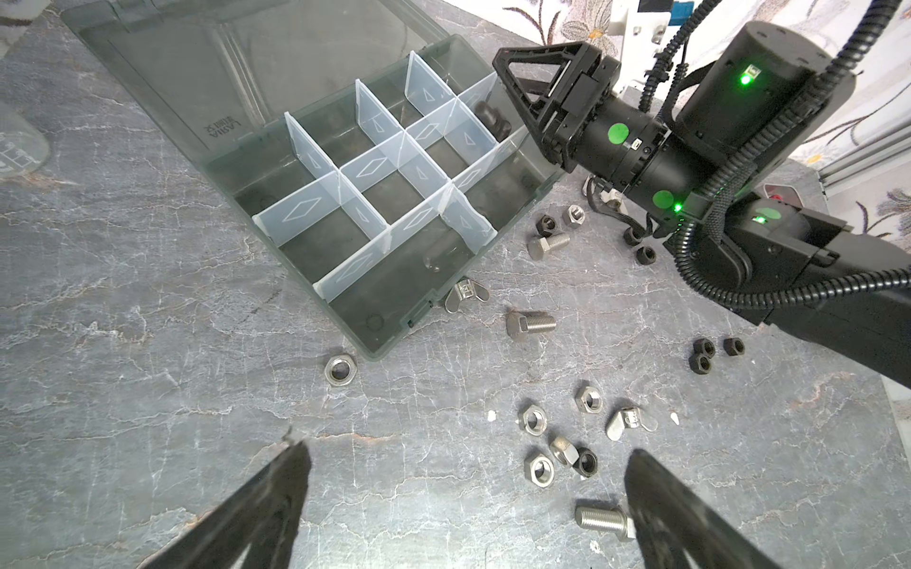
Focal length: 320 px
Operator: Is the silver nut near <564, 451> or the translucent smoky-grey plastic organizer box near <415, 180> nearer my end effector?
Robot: the silver nut
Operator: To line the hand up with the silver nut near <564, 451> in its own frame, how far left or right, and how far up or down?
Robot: 0.090 m right, 0.167 m down
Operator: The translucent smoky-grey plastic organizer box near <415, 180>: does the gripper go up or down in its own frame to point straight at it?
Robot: up
